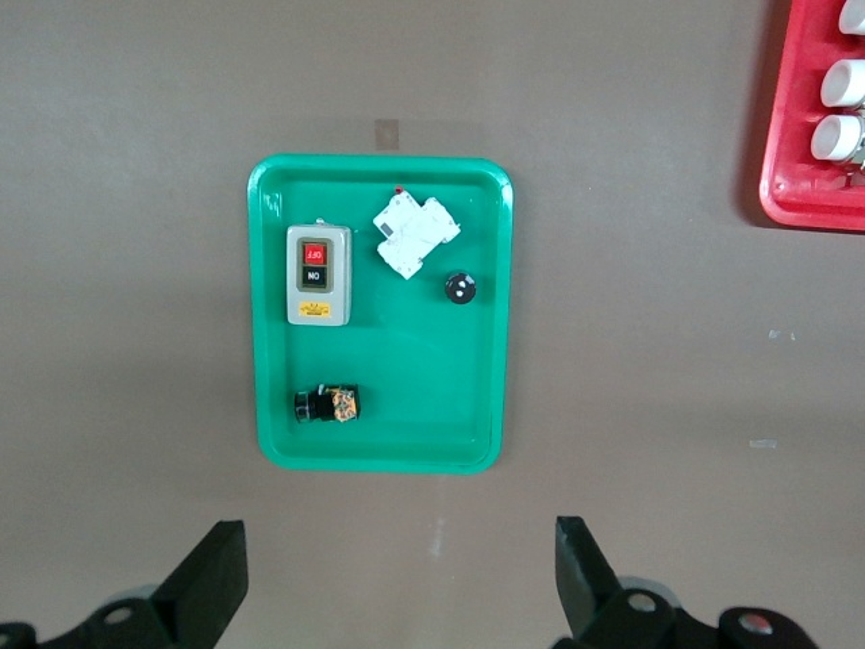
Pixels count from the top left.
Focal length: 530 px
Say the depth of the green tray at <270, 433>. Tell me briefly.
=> The distance from the camera to the green tray at <270, 433> is 22.3 in.
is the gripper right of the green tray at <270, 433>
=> yes
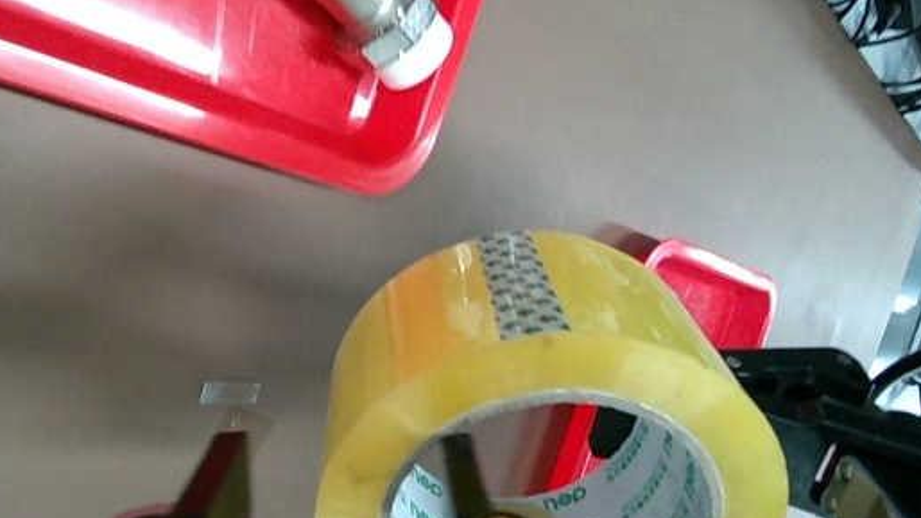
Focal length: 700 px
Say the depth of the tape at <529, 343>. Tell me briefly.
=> The distance from the camera to the tape at <529, 343> is 5.9 in.
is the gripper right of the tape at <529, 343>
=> no
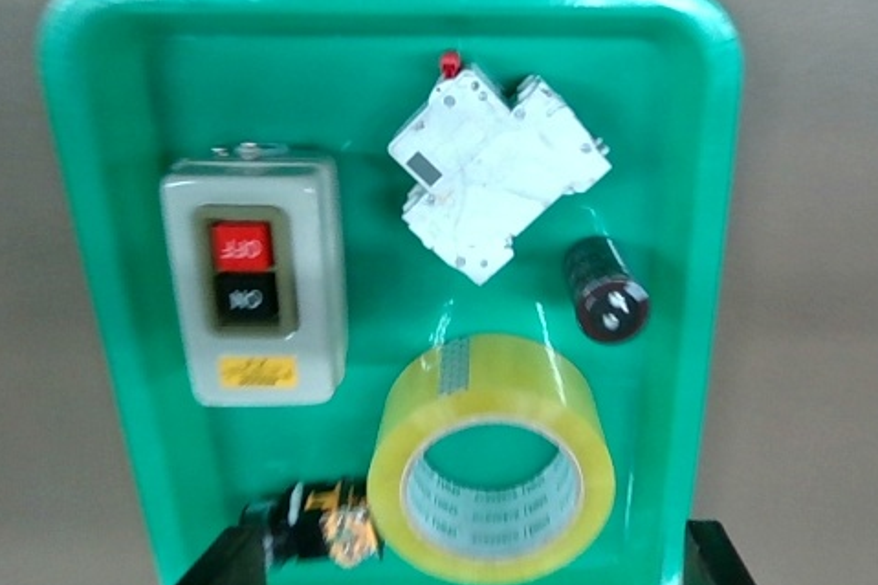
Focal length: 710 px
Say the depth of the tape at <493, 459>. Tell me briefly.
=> The distance from the camera to the tape at <493, 459> is 14.6 in.
